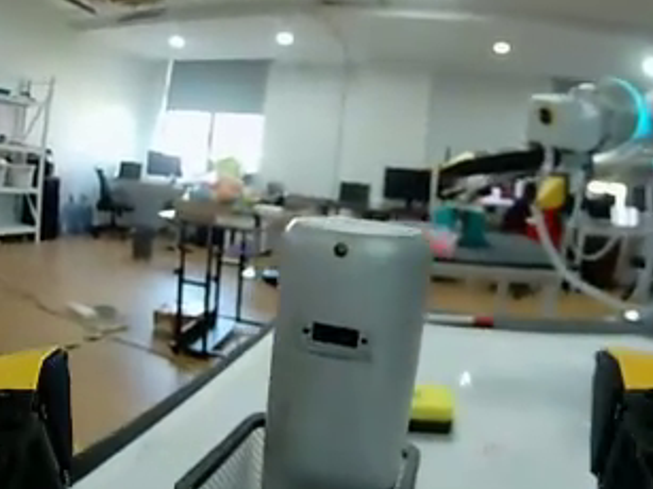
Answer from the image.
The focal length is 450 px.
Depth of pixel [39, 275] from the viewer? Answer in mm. 3123
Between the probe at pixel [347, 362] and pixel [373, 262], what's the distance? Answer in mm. 31
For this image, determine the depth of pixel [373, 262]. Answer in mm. 129
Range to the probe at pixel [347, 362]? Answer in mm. 131
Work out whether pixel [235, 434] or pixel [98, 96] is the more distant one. pixel [98, 96]
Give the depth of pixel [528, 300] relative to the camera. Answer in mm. 3979
